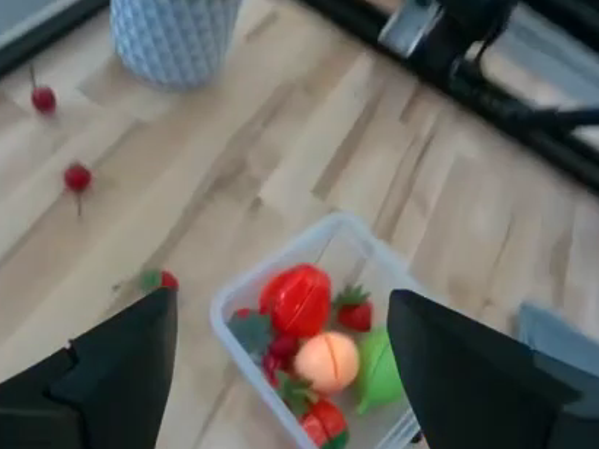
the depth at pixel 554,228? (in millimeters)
630 mm
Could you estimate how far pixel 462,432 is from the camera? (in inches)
3.2 in
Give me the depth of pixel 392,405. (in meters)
0.428 m
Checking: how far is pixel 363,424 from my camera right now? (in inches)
16.2 in
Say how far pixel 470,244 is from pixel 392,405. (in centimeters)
22.2 cm
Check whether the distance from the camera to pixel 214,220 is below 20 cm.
no
